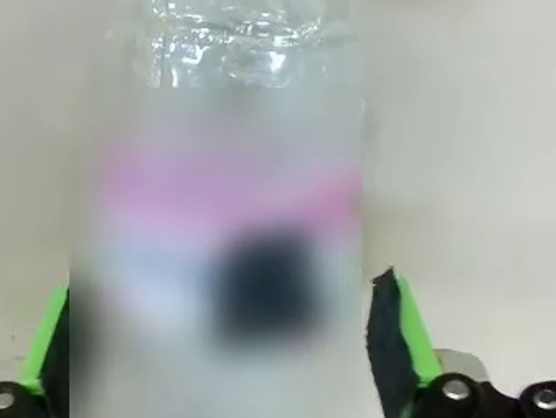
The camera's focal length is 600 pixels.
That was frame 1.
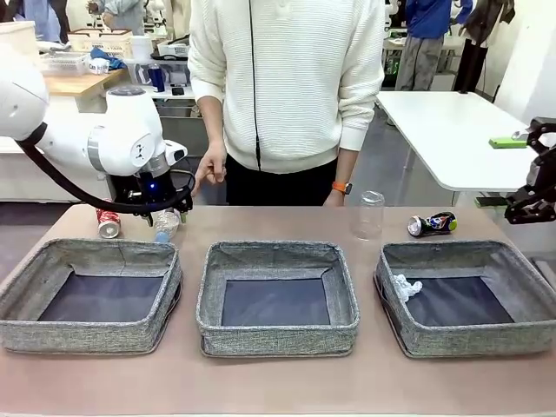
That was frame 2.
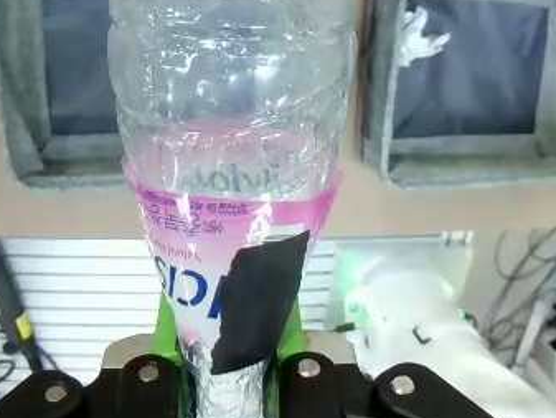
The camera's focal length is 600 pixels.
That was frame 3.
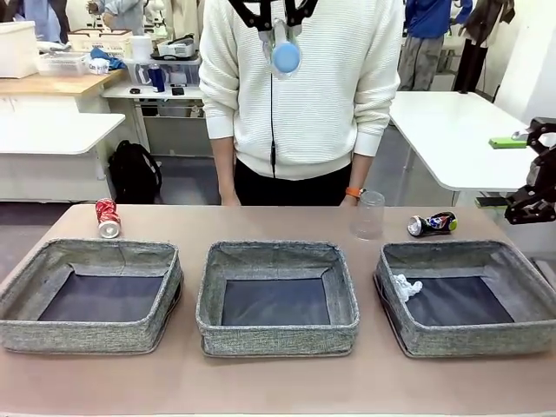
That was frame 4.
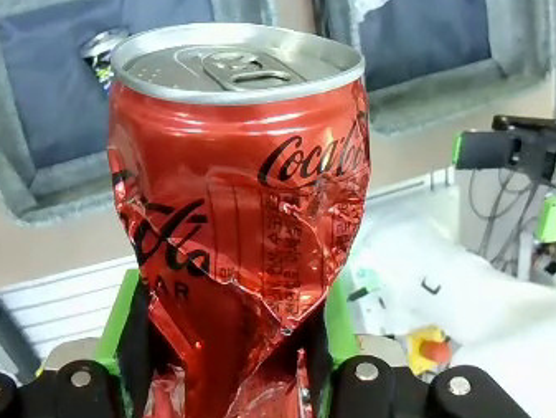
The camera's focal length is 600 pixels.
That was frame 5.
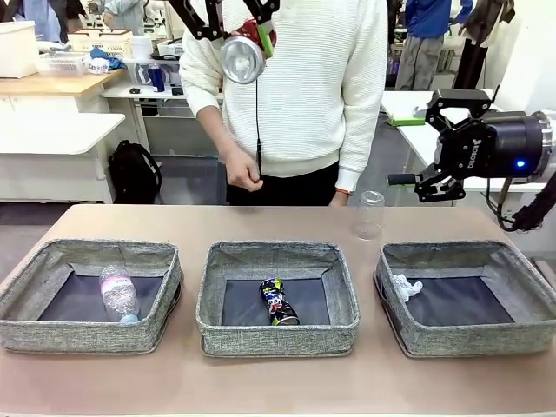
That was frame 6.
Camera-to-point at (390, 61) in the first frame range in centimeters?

15.7 cm from the camera.

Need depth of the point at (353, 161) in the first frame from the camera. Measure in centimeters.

It's roughly 16.5 cm from the lens.

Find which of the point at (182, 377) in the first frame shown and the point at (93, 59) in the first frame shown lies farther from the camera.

the point at (93, 59) in the first frame shown

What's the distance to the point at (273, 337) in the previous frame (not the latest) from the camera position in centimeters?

13.0 cm from the camera.

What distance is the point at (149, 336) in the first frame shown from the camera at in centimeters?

About 11.8 cm.

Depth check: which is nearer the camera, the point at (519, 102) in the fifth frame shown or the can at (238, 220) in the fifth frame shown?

The can at (238, 220) in the fifth frame shown.

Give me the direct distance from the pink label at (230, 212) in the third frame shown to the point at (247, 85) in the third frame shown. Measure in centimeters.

~2.1 cm

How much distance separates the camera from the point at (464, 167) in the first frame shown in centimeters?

17.1 cm.

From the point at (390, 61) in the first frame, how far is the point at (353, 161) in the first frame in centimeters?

Roughly 2.9 cm.

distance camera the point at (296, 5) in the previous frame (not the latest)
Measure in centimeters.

61.5 cm from the camera.

